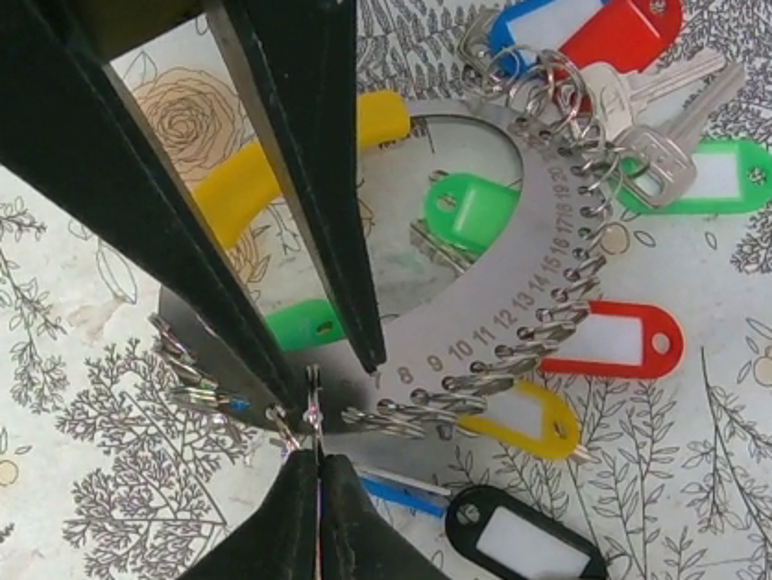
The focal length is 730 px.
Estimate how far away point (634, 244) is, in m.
0.21
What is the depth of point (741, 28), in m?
0.22
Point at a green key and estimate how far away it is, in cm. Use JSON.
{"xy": [737, 180], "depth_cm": 21.0}
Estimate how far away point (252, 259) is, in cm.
21.6
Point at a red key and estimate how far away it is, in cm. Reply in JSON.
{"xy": [636, 26], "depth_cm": 20.6}
